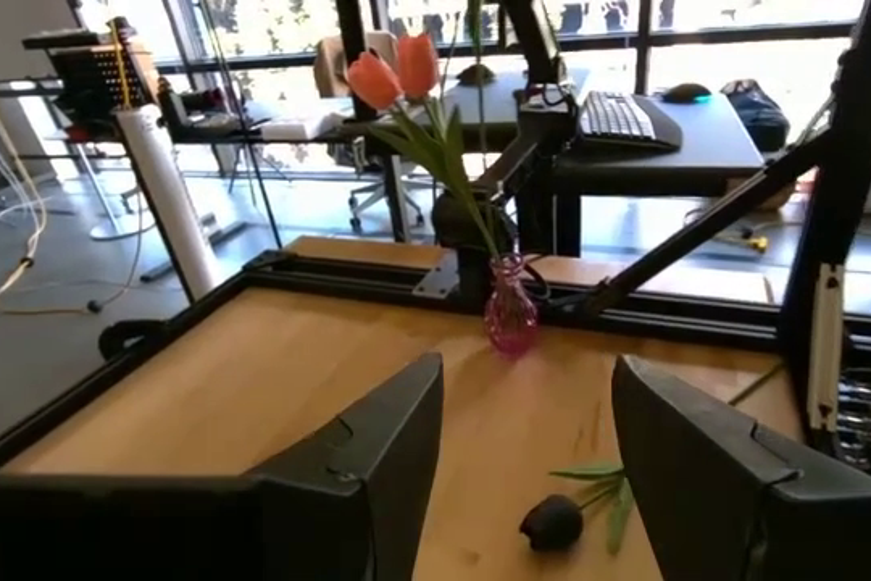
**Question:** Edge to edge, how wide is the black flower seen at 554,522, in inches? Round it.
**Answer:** Approximately 2 in.

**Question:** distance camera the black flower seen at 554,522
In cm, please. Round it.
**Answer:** Approximately 38 cm.

